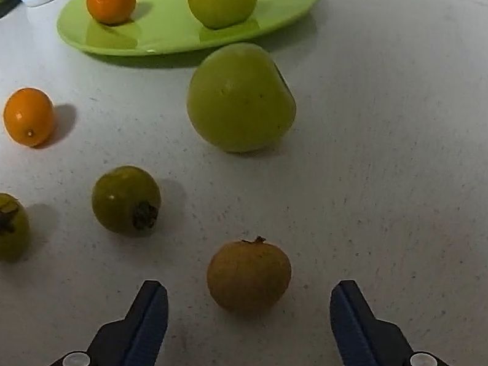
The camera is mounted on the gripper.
Suppose two grippers wait at opposite side edges of the image. Which one, right or left, has the longer reach to the green plate at pixel (163, 25)?
A: left
B: right
Answer:
B
If this photo were rotated 180 degrees, which would then sit nearer the bottom edge, the green apple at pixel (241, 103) or the brown round fruit at pixel (248, 275)?
A: the green apple
B: the brown round fruit
Answer:
A
Reading the picture upward from its lower edge, which comes last, the brown round fruit at pixel (248, 275) or the green apple?
A: the brown round fruit
B: the green apple
Answer:
B
